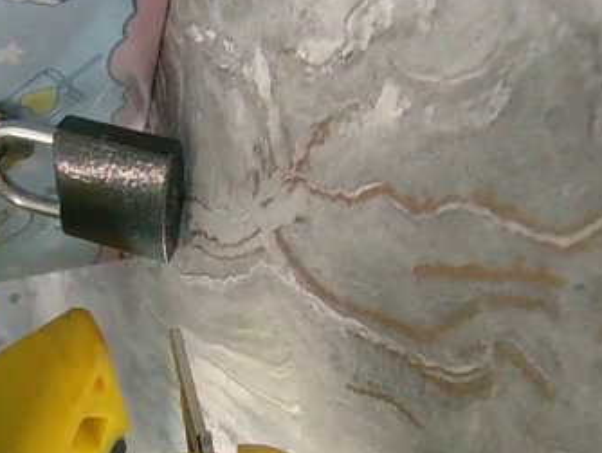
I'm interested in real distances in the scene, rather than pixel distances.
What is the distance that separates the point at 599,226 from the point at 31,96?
13.0 centimetres

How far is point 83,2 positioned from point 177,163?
0.039m

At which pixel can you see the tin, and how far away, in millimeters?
(20, 44), 143 millimeters

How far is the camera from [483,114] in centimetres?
7.4

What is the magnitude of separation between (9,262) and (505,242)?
16.6 cm

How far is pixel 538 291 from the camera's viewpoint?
2.82 inches

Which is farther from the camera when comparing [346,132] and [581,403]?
[346,132]

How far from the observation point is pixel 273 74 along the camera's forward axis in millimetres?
115

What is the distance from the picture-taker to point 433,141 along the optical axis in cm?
8.2

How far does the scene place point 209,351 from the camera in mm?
169

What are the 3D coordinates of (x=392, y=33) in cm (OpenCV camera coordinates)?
(1.1, -2.3, 8.5)

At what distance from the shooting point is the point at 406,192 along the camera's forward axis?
8.8 centimetres

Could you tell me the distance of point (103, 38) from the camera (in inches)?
6.05

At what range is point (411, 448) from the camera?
0.096 meters

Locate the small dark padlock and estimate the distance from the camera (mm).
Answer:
(116,188), 154 mm

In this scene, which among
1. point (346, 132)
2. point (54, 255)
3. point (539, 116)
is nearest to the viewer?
point (539, 116)

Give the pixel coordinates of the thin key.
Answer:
(188, 396)

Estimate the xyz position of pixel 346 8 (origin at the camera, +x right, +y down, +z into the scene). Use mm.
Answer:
(6, -28, 93)

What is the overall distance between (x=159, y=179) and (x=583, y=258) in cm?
10.2

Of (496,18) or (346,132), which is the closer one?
(496,18)
